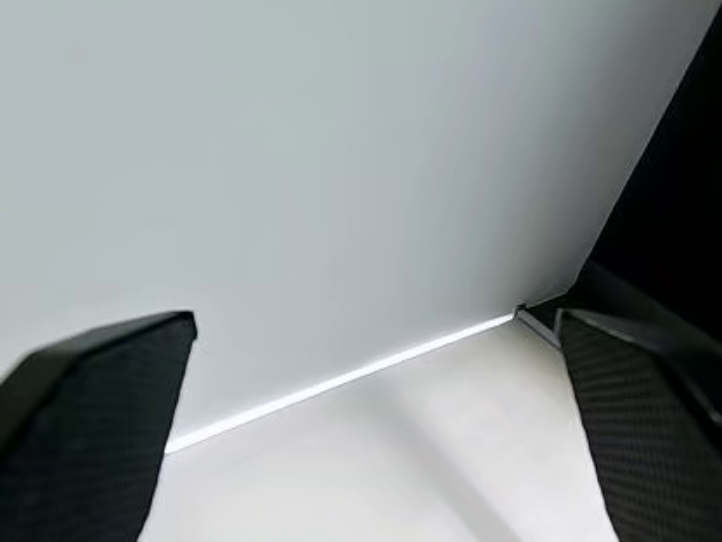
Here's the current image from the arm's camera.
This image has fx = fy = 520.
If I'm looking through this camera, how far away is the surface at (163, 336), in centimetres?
About 8.5 cm.
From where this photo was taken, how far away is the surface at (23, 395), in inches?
2.3 in or so.
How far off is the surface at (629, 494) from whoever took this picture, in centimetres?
7.7 cm or so.
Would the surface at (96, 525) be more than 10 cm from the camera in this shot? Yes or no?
No.
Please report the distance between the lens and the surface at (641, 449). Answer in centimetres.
Somewhere near 7.4 cm.
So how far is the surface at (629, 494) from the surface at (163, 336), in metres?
The distance is about 0.075 m.
